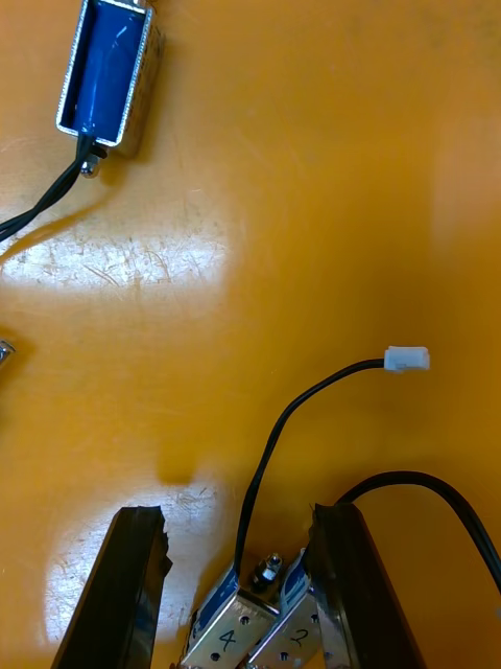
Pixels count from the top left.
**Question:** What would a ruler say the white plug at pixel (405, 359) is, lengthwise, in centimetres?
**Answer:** 1.2cm.

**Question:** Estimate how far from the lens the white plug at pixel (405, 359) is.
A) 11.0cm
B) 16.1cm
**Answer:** A) 11.0cm

